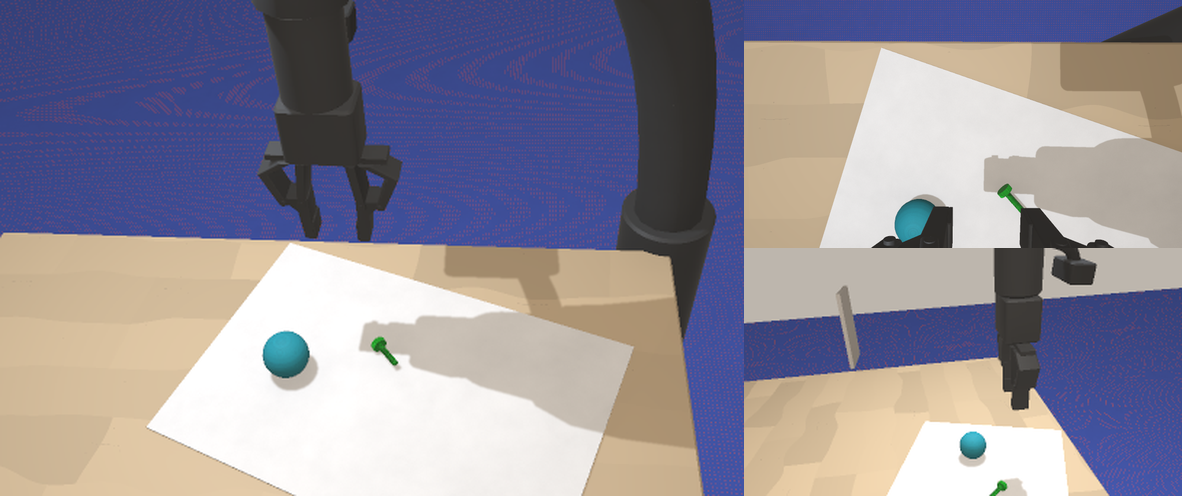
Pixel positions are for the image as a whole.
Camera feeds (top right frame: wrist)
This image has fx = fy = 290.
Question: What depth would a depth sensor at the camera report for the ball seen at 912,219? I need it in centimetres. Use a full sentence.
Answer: The distance from the camera to the ball seen at 912,219 comes out to 24.7 centimetres.

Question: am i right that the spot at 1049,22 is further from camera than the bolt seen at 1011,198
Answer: yes

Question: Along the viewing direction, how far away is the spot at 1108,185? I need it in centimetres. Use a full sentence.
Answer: The distance from the camera to the spot at 1108,185 is 27.6 centimetres.

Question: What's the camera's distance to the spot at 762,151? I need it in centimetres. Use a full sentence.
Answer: In camera coordinates, the spot at 762,151 has a depth of 29.1 centimetres.

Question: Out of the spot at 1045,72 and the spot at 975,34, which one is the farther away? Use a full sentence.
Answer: Checking the spot at 1045,72 against the spot at 975,34, the farther from the camera turns out to be the spot at 975,34.

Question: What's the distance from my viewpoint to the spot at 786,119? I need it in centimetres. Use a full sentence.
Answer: The camera sees the spot at 786,119 at a depth of 28.7 centimetres.

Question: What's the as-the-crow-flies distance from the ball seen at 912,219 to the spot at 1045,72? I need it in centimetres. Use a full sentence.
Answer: The real-world distance between the ball seen at 912,219 and the spot at 1045,72 is approximately 18.0 centimetres.

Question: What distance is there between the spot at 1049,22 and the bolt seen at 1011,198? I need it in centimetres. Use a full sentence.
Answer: The bolt seen at 1011,198 lies at a distance from the spot at 1049,22 of about 98.3 centimetres.

